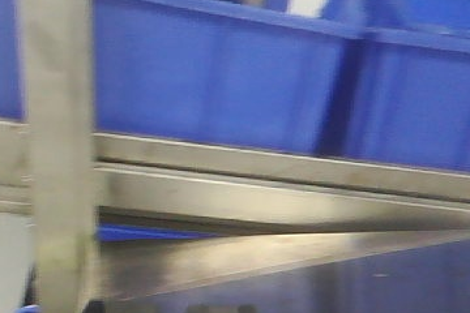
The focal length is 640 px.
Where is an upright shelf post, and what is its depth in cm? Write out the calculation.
Location: (56, 108)
Endpoints: (28, 135), (93, 134)
Span in the image = √((93 - 28)² + (135 - 134)²) = 65 px
True span ≈ 6.2 cm
Distance = focal length × true span / span in the image = 640 × 6.2 / 65 = 61.0 cm
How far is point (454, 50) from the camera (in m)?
0.71
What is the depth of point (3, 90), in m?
0.68
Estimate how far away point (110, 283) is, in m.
0.55
